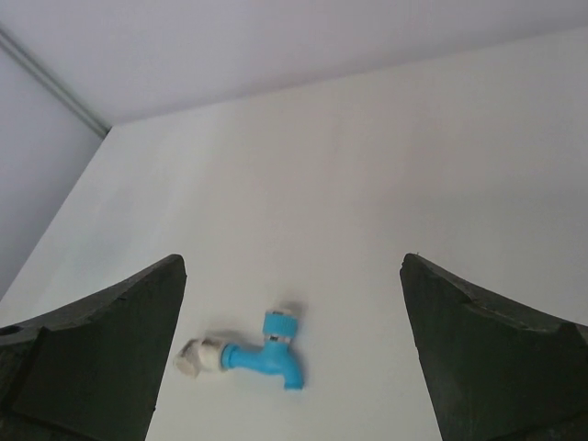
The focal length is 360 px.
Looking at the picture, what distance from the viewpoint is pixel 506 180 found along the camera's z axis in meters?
0.419

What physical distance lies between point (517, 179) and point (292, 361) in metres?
0.331

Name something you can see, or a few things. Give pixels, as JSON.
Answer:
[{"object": "water faucet", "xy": [265, 355]}]

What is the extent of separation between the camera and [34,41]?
0.741m

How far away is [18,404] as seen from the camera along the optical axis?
6.1 centimetres

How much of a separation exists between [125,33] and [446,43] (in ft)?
1.914

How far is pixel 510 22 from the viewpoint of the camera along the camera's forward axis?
1.742ft

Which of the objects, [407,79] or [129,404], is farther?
[407,79]

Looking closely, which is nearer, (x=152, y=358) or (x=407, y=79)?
(x=152, y=358)

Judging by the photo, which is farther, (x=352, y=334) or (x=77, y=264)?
(x=77, y=264)

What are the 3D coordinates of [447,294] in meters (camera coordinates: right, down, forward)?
(0.044, 0.022, 0.105)

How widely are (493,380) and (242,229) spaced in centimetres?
47.8

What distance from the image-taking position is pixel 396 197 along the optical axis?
0.465 metres

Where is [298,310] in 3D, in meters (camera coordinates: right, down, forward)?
(0.002, 0.110, 0.434)

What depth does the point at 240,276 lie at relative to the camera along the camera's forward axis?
49.5 cm

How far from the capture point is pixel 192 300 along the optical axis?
1.656 ft

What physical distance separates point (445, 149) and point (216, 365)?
395 mm

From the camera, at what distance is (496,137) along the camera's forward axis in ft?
1.497
